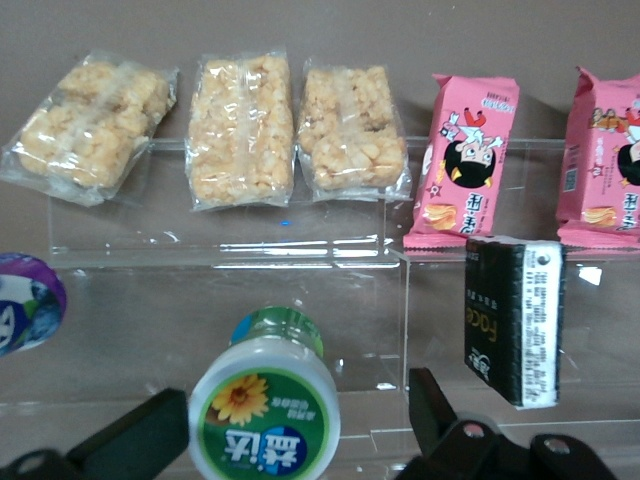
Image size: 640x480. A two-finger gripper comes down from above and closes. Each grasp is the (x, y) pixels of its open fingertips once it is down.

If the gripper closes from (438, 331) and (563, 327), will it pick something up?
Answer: Yes

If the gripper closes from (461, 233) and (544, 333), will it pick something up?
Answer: No

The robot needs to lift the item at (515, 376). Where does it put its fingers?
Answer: [[439, 274], [565, 293]]

